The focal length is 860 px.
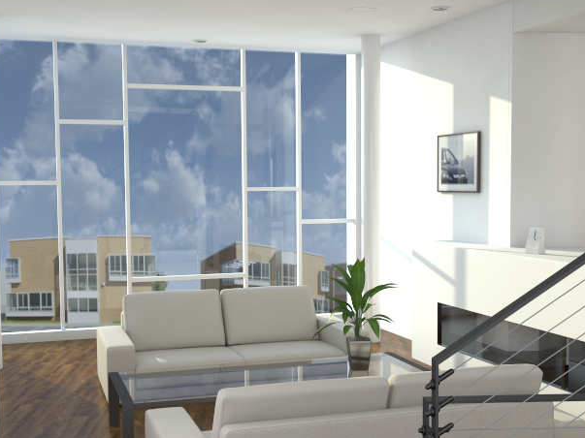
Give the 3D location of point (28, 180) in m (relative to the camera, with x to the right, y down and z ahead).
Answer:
(-2.11, -0.30, 6.91)

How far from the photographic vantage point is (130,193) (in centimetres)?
717

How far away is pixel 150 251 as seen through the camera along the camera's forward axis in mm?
7241

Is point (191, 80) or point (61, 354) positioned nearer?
point (61, 354)

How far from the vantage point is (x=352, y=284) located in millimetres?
4468

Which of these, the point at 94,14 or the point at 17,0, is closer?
the point at 17,0

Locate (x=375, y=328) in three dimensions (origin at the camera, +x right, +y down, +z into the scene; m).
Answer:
(0.42, 0.56, 4.33)

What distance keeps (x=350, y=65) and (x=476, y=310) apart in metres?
3.19

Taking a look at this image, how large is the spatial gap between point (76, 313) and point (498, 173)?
3604 millimetres

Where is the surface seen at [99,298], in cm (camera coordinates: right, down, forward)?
(-160, 66, 712)

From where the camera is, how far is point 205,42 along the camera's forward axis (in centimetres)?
695

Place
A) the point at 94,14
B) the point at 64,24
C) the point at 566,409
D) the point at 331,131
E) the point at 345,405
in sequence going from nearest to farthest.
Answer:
1. the point at 345,405
2. the point at 566,409
3. the point at 94,14
4. the point at 64,24
5. the point at 331,131

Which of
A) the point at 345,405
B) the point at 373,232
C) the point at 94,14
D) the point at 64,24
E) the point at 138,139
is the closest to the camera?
the point at 345,405

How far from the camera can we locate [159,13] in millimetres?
5790

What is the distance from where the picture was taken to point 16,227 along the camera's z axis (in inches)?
271

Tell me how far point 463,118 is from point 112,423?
3.19 meters

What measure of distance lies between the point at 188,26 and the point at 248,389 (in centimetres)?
394

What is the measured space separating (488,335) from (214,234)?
9.65 feet

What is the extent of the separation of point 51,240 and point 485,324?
17.9 ft

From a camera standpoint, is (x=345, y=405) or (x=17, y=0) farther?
(x=17, y=0)

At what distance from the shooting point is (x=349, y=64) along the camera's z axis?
7.75 metres

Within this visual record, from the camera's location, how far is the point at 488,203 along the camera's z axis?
5.74 meters

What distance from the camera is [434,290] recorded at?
19.1 feet
